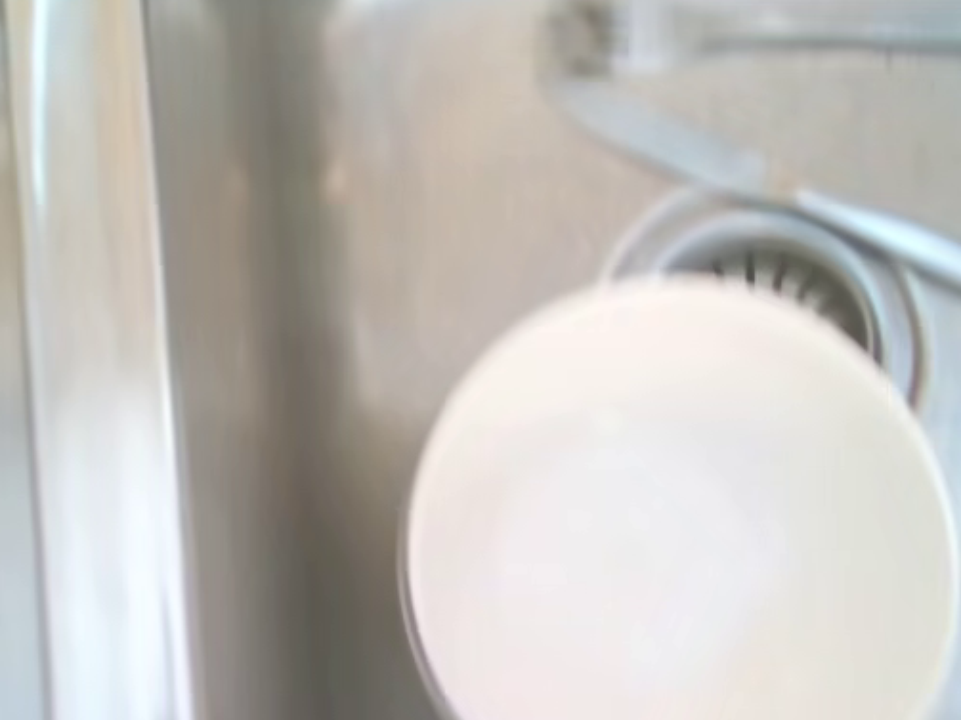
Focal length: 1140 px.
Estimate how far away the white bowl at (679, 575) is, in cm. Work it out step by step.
Actual size ≈ 15.3 cm
Edges: (404, 572), (956, 572)
Size in the image = 956 - 404 = 552 px
Distance from the camera = focal length · actual size / size in the image = 1140 · 15.3 / 552 = 31.6 cm
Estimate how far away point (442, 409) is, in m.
0.428
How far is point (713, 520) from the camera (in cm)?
34.6
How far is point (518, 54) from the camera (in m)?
0.438
